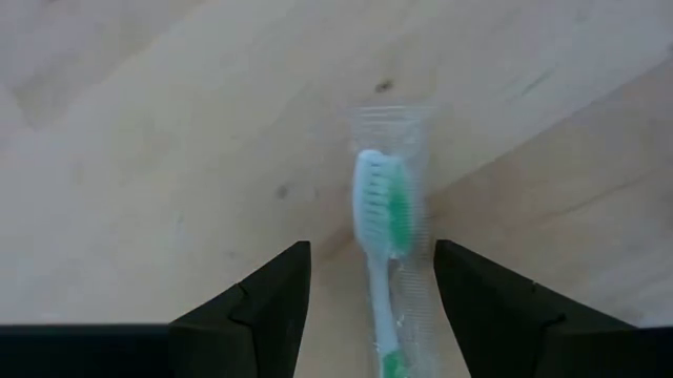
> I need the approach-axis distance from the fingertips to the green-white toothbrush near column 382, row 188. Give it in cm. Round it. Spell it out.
one centimetre
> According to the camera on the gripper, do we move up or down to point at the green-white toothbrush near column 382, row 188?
up
